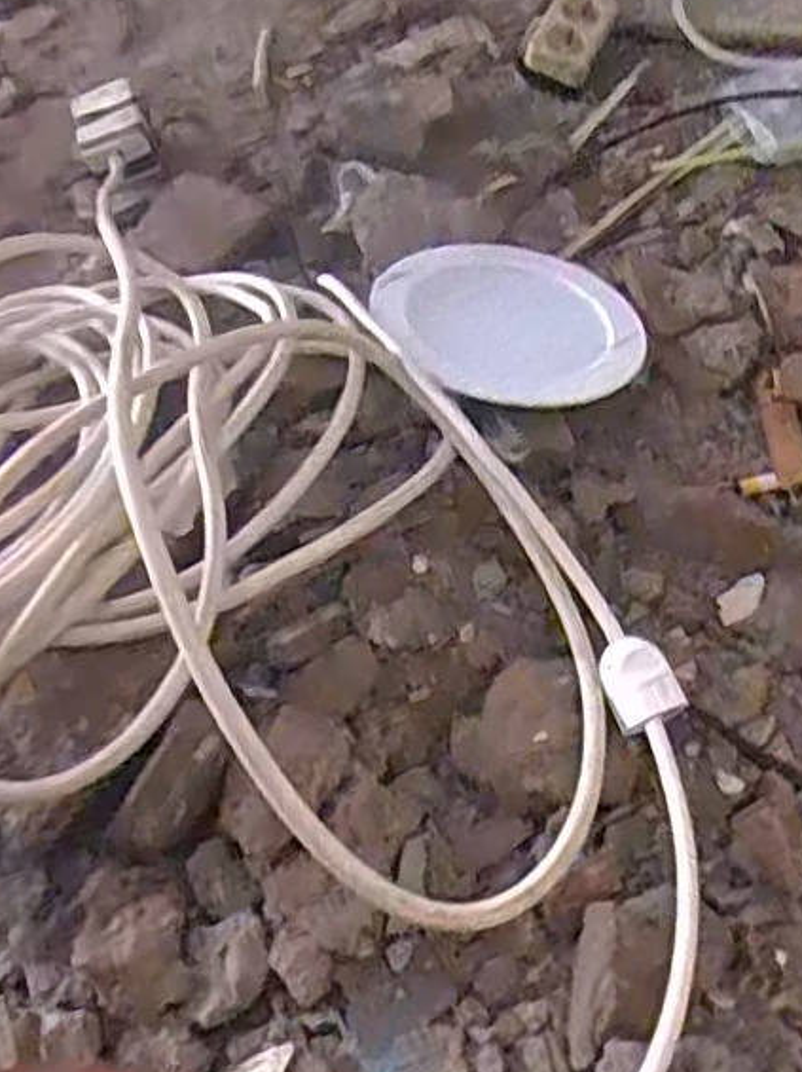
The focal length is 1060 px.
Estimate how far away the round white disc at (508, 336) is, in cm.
70.3
